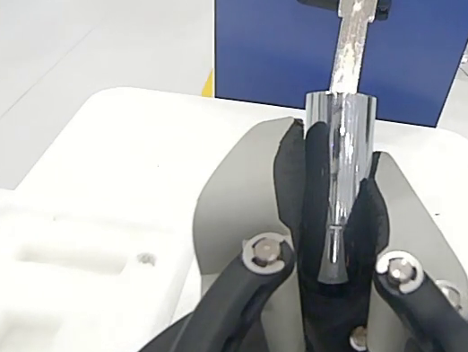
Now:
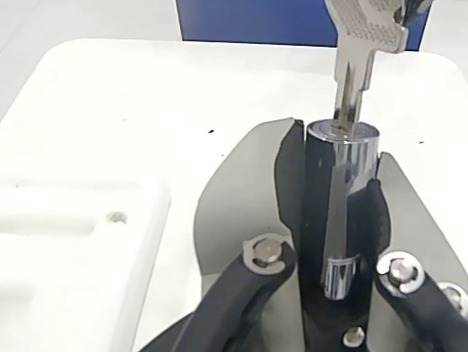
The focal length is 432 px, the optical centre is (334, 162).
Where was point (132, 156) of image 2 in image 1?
[162, 202]
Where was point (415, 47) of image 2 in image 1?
[433, 123]
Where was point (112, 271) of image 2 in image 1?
[137, 311]
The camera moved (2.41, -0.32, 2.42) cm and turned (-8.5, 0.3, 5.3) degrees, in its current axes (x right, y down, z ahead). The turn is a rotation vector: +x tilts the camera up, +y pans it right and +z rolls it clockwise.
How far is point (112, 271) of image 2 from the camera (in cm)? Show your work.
In image 1: (137, 311)
Lens distortion: small
With the camera's turn undone = (137, 311) rotated by (8.5, -0.3, -5.3) degrees = (154, 259)
Shift in x = 154 − 112 = 42 px
Pixels from centre = 154 − 334 = -180 px
Depth = (focal length × move right − pixels from centre × move ahead) ÷ shift = (432 × 2.41 − (-180) × 2.42) ÷ 42 = (1041.12 − (-435.6)) ÷ 42 = 1476.72 ÷ 42 = 35.2 cm
